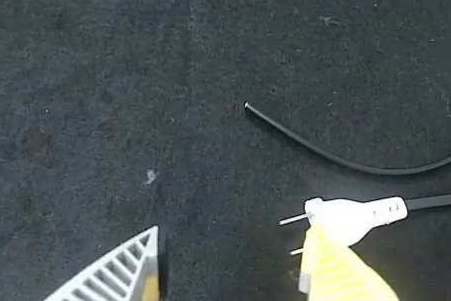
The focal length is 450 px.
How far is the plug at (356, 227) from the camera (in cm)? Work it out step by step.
Physical size ≈ 1.6 cm
Endpoints: (356, 201), (357, 242)
Apparent size = √((357 - 356)² + (242 - 201)²) = 41 px
Depth = focal length × physical size / apparent size = 450 × 1.6 / 41 = 17.6 cm
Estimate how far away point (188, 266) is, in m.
0.183
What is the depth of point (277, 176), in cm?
19.4
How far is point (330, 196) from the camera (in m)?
0.192
